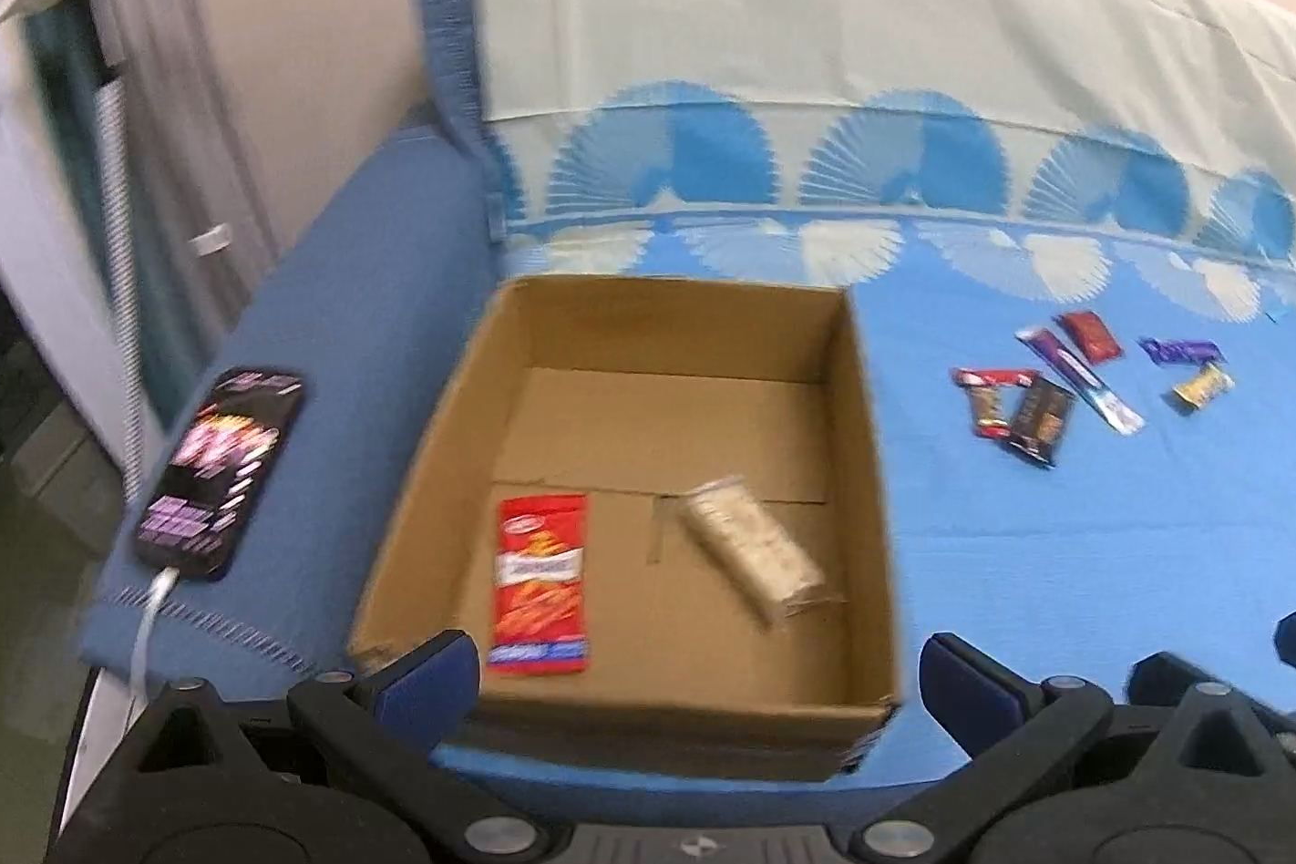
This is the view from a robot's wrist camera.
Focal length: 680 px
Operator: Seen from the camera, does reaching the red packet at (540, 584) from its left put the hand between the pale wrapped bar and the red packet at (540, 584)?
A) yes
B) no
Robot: B
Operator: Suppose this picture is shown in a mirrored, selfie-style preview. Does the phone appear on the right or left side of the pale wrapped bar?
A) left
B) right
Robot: B
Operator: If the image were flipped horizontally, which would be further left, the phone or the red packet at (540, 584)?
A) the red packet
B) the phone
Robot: A
